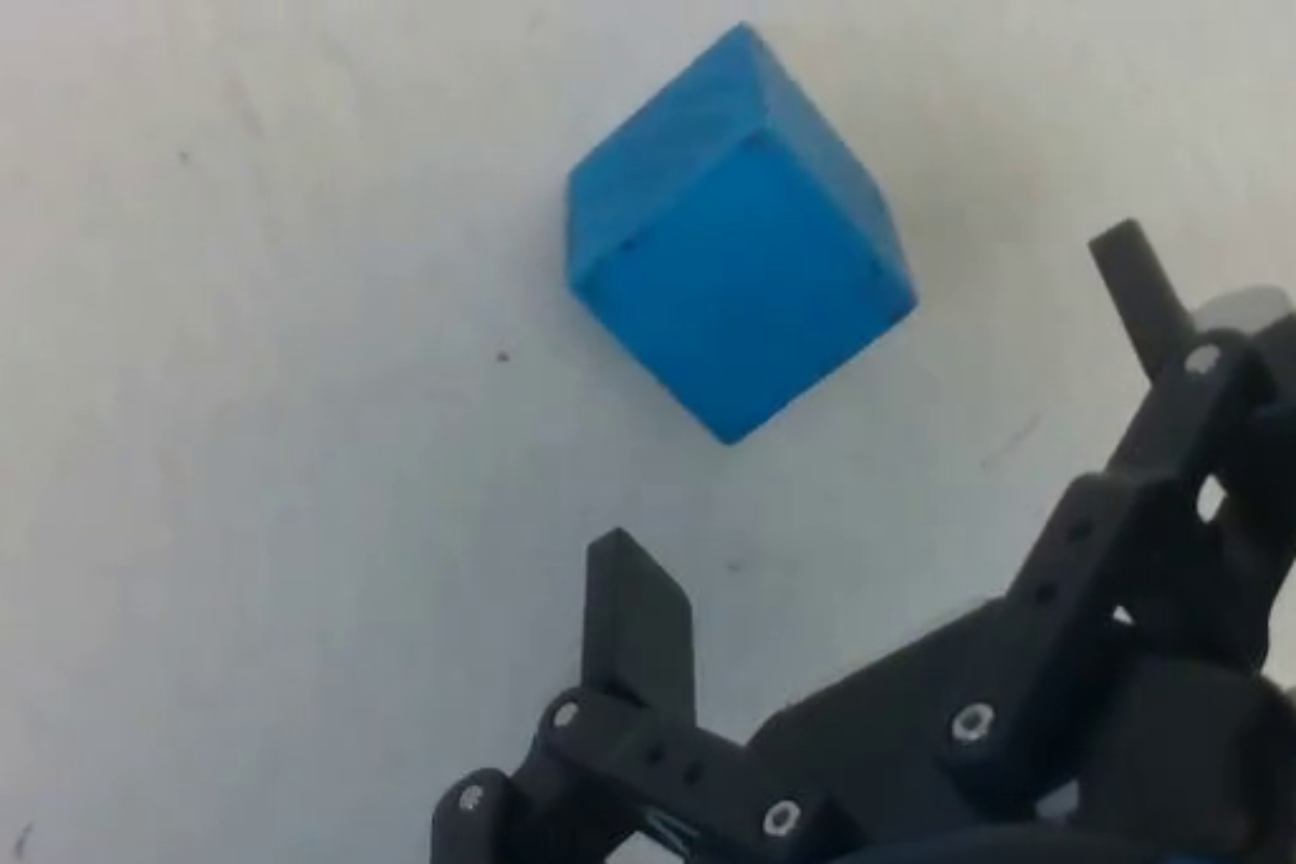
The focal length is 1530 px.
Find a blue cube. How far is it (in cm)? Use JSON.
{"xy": [736, 251], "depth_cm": 28.6}
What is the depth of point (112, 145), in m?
0.32
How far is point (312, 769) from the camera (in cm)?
43.6
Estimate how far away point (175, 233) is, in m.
0.33
